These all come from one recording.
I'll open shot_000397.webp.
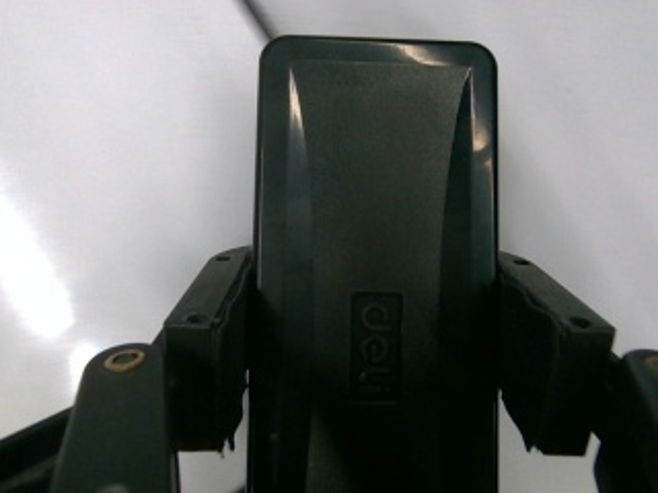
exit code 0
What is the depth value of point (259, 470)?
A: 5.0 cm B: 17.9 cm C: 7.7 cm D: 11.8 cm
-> C
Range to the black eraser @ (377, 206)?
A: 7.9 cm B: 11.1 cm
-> A
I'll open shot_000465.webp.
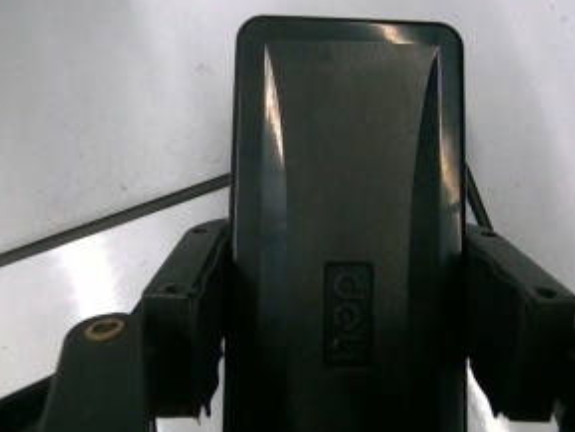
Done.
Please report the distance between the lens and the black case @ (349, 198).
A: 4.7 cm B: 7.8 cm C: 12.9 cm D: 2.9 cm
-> B
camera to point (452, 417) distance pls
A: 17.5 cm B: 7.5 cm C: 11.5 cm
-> B
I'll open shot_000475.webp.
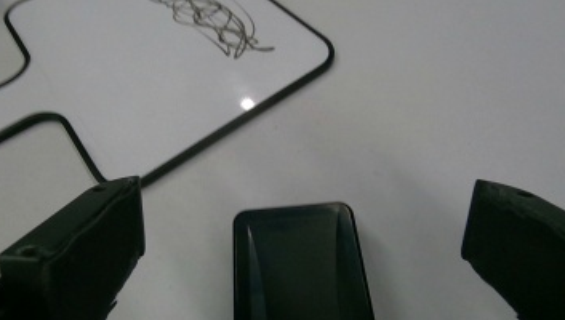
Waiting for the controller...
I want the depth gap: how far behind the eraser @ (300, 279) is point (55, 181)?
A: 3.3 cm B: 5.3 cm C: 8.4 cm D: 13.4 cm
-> B
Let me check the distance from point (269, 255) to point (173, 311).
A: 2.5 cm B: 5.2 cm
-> B
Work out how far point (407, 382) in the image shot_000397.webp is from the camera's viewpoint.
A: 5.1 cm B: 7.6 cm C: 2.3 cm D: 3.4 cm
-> B
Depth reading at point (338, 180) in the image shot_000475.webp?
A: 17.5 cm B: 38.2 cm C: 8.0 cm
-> A
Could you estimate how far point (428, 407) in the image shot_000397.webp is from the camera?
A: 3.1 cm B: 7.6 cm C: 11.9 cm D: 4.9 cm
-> B
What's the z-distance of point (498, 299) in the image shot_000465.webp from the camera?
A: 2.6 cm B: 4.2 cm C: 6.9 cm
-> C
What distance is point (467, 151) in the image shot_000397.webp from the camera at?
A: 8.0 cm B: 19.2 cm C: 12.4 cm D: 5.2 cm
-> A
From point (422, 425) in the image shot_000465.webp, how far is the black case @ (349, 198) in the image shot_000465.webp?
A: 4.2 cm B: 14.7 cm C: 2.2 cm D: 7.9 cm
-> A
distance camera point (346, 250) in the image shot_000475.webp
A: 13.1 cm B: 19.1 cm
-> A
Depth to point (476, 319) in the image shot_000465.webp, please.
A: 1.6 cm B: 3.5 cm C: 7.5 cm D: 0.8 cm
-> C
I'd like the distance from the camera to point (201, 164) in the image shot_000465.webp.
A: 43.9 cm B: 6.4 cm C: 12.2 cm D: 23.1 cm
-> C
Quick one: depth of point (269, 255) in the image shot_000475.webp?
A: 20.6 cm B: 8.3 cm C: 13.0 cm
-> C
